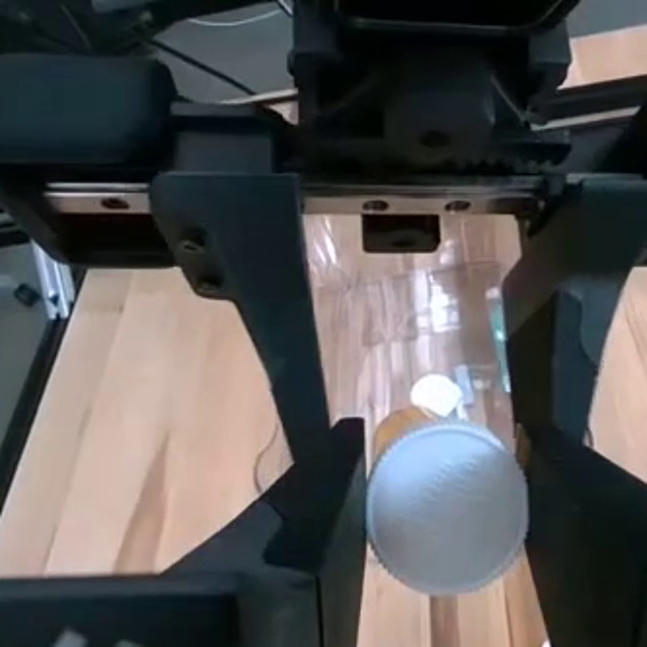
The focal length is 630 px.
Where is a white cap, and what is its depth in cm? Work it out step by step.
Location: (447, 486)
Opposite edges: (447, 421), (447, 593)
Span in the image = 593 - 421 = 172 px
Real span ≈ 2.5 cm
Distance = focal length · real span / span in the image = 630 · 2.5 / 172 = 9.2 cm
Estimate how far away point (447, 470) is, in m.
0.094
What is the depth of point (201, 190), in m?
0.135
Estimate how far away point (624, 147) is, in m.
0.160
